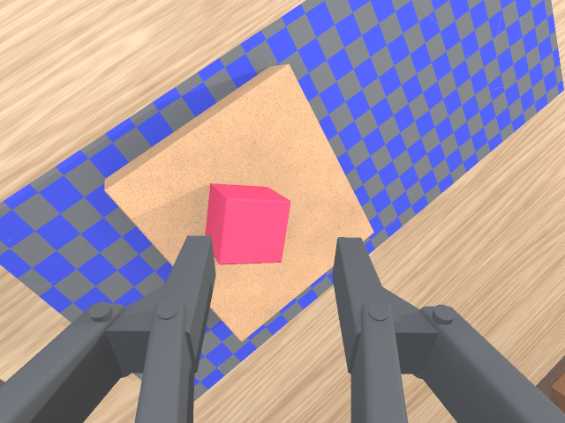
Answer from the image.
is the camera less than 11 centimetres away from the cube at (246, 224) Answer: no
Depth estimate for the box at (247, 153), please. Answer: Estimated at 26.4 centimetres.
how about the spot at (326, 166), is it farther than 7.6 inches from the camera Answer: yes
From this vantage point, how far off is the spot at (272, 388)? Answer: 38.6 centimetres or so.
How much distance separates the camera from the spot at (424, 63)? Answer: The spot at (424, 63) sits about 34.9 centimetres away.
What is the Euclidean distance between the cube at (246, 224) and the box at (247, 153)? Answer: I get 5.9 centimetres.
